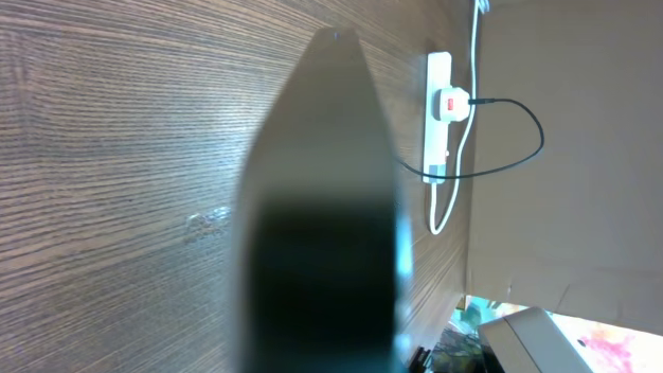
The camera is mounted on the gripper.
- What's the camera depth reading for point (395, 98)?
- 43.5 cm
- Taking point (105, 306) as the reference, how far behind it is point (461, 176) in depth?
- 57.6 cm
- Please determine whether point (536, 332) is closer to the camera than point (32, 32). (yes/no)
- yes
